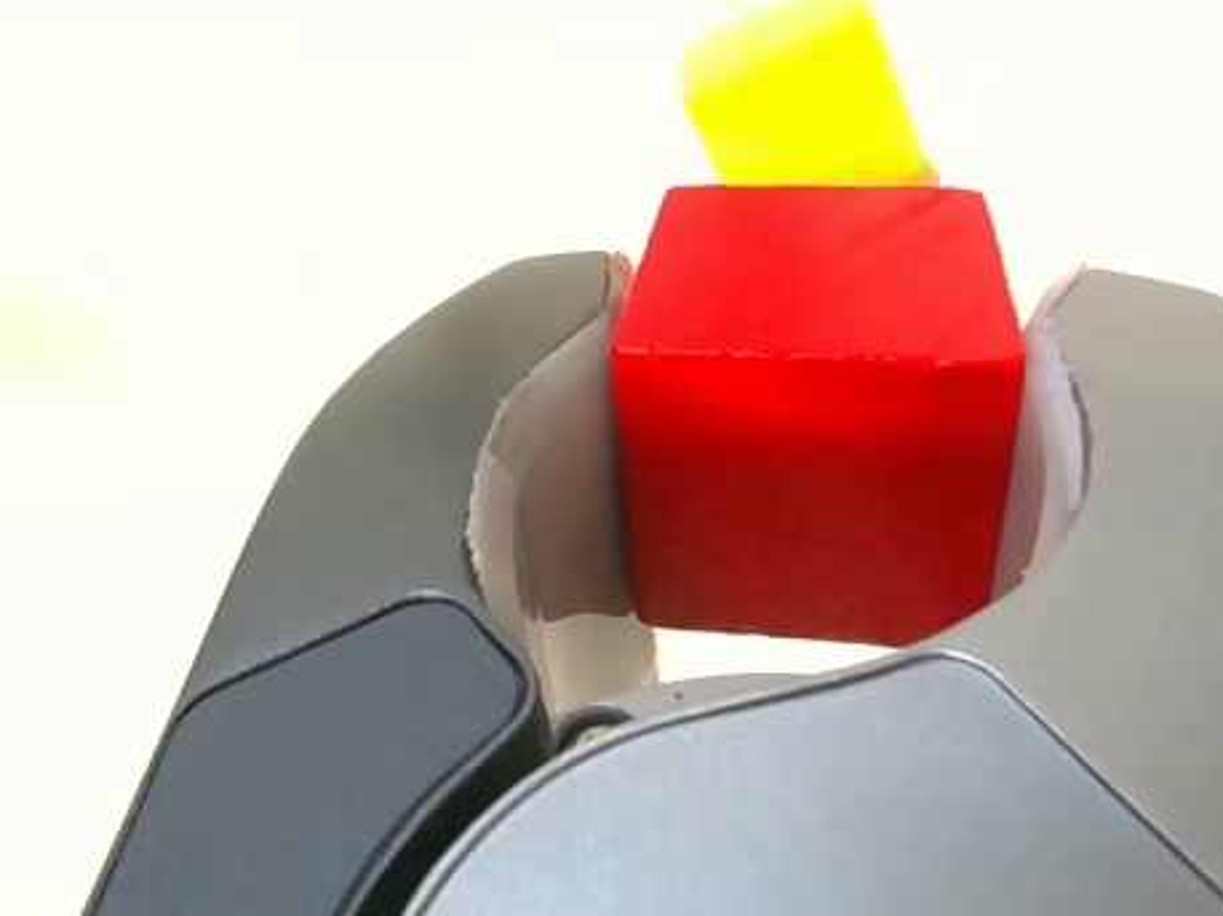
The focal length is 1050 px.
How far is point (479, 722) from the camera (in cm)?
6.7
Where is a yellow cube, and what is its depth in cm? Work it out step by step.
Position in the image: (807, 86)
Edge pixels: (701, 140), (895, 72)
Apparent span = √((895 − 701)² + (140 − 72)²) = 206 px
True span ≈ 4.0 cm
Depth = focal length × true span ÷ apparent span = 1050 × 4.0 ÷ 206 = 20.4 cm
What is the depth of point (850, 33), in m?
0.201
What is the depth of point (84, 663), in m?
0.372
